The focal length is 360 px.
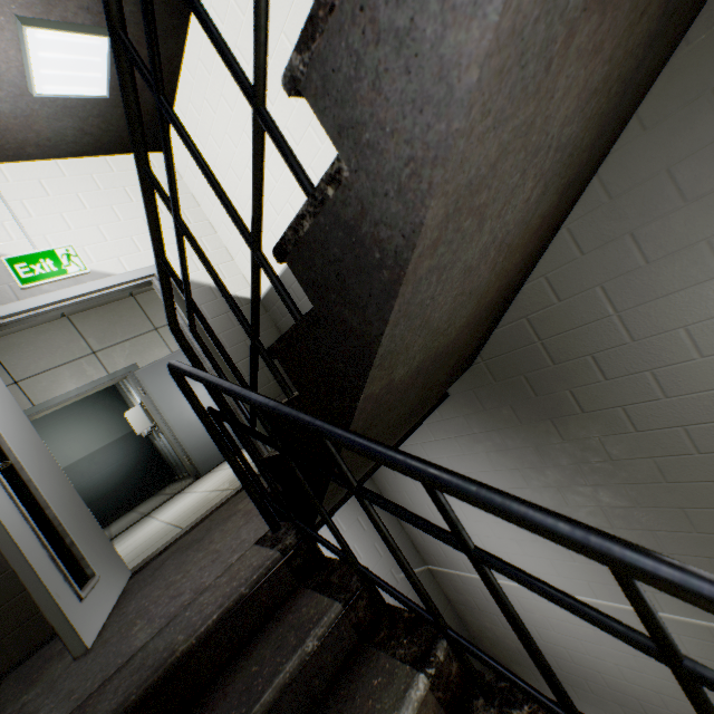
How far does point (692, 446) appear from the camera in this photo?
5.94 ft

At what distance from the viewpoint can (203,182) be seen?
3.61 meters

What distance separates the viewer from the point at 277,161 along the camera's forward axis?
2.82m

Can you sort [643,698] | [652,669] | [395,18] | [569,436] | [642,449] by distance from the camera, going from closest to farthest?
1. [395,18]
2. [642,449]
3. [569,436]
4. [652,669]
5. [643,698]

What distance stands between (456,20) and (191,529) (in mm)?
3281

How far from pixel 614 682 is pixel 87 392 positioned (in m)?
7.03

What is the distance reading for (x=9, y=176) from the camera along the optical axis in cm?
294

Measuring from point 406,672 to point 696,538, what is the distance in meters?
1.98

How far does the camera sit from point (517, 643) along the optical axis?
3.55 m

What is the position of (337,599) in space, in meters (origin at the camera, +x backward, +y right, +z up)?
(-1.27, -0.07, -0.87)

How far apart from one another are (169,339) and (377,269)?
21.6 ft

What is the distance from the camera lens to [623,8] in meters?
0.69

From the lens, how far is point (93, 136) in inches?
125

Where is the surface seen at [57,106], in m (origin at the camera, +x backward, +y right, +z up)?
(-2.78, -2.34, 1.95)

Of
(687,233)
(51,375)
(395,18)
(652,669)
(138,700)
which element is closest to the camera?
(395,18)

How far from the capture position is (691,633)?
2.27 m

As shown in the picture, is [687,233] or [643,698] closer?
[687,233]

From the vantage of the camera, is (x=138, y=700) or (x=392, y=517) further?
(x=392, y=517)

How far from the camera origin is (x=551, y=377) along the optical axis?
7.00 ft

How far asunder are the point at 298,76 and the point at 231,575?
5.76 feet

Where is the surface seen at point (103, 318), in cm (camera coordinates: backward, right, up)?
(-588, -418, 63)

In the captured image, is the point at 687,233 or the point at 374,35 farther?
the point at 687,233

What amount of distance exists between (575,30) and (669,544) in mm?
2691
